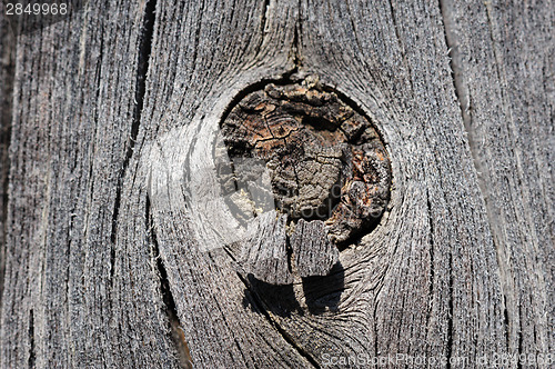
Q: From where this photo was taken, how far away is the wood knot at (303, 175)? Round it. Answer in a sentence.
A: I'd say 0.08 m.
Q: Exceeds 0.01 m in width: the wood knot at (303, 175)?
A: Yes
